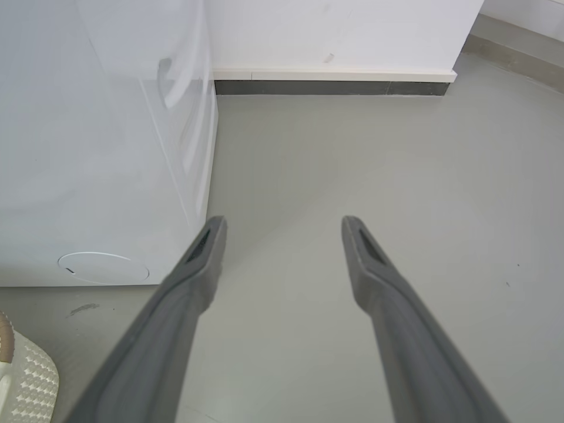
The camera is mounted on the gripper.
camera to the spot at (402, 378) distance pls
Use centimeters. Roughly 6.4 centimeters.
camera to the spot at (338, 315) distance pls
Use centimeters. Roughly 46.8 centimeters.
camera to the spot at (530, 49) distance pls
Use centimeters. Roughly 100.7 centimeters.
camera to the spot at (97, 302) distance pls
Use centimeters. Roughly 45.9 centimeters.
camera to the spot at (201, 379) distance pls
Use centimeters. Roughly 40.5 centimeters.
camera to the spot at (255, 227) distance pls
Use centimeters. Roughly 56.9 centimeters.
